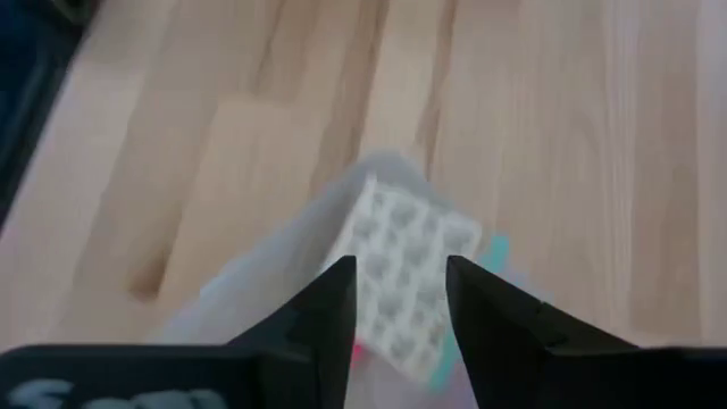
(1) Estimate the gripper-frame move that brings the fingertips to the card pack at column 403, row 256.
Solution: Right 0.8 cm; down 3.1 cm; forward 6.5 cm
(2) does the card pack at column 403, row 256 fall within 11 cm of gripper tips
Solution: Yep
